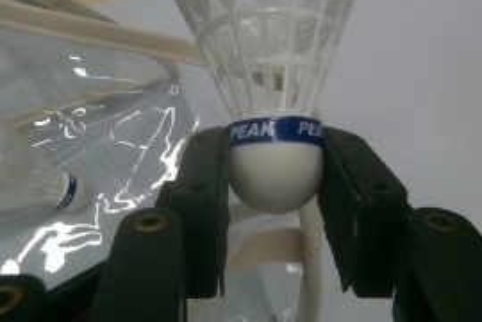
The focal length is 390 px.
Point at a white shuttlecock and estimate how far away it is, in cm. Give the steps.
Pixel: (6, 179)
Edge pixels: (14, 128), (18, 209)
Size in the image = √((18 − 14)² + (209 − 128)²) = 81 px
True size ≈ 5.1 cm
Distance from the camera = focal length × true size ÷ size in the image = 390 × 5.1 ÷ 81 = 24.6 cm
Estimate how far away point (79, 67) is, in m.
0.327
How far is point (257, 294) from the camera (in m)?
0.300
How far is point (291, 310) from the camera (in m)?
0.303
